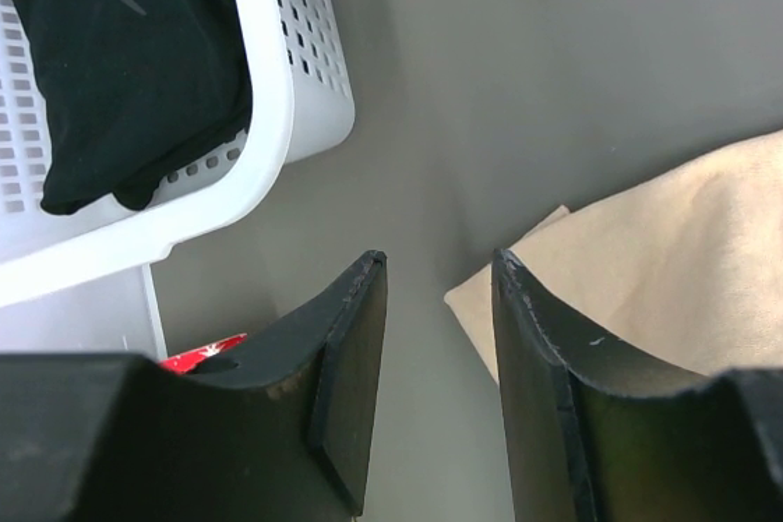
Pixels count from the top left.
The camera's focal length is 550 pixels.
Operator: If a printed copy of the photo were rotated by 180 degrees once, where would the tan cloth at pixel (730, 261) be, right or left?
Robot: left
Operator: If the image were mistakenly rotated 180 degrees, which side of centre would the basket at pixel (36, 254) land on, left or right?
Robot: right
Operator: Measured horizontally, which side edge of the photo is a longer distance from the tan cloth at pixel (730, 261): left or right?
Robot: left
